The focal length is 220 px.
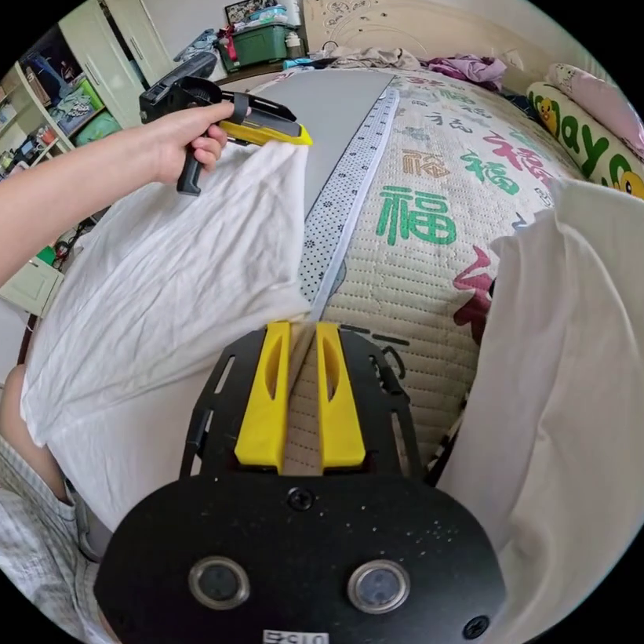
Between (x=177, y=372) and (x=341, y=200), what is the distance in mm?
269

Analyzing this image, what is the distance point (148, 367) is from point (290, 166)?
318mm

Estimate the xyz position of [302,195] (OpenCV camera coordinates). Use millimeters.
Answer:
(-22, -155, 246)

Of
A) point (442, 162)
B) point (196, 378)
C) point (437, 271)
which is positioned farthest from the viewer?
point (442, 162)

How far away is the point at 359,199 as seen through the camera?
0.258 m

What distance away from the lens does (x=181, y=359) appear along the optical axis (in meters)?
0.184

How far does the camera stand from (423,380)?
0.181 metres

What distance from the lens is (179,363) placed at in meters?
0.182

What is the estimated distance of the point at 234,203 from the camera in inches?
9.89

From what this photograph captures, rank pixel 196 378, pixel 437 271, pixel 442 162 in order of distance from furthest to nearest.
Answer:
pixel 442 162 > pixel 437 271 > pixel 196 378

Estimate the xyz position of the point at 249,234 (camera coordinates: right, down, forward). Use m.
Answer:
(-0.080, -0.098, 0.227)

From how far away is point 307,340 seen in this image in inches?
7.63

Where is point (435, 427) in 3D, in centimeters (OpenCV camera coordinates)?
(10.0, 9.0, 16.5)

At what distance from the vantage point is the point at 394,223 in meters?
0.243

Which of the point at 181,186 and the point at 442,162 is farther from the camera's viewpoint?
the point at 442,162

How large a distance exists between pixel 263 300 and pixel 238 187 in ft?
0.635

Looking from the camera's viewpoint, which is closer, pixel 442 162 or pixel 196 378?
pixel 196 378

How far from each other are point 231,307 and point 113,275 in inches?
9.81

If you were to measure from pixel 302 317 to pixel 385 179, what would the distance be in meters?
0.245

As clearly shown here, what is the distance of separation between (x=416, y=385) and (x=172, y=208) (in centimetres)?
41.3

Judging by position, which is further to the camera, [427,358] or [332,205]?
[332,205]

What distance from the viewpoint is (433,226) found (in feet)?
0.782

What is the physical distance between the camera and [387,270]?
8.70 inches
